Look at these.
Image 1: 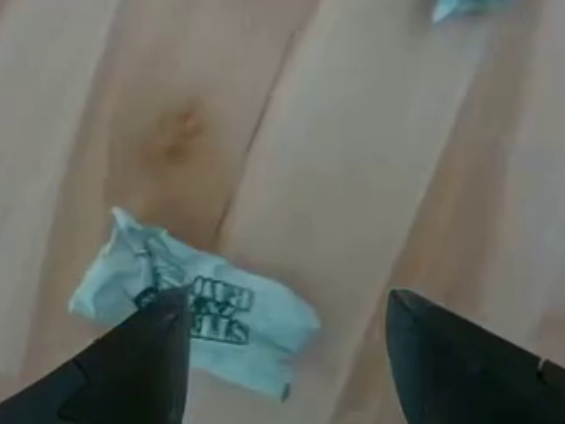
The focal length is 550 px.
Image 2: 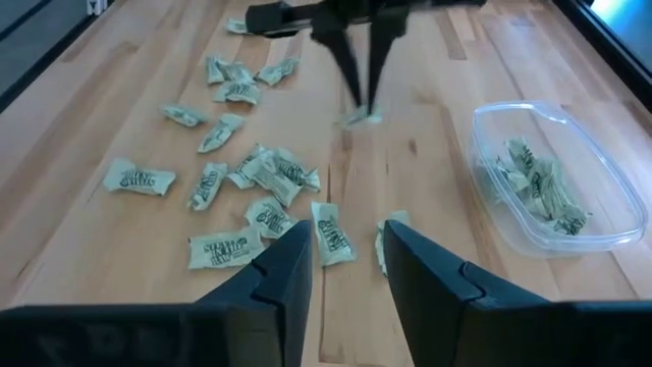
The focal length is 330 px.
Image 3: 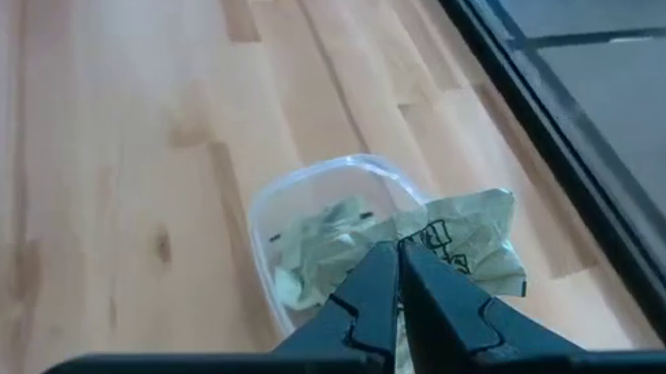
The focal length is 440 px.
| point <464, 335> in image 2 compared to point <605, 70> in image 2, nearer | point <464, 335> in image 2 |
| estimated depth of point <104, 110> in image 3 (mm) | 303 |
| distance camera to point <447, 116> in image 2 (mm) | 361 |
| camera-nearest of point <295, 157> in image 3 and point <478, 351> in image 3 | point <478, 351> in image 3 |
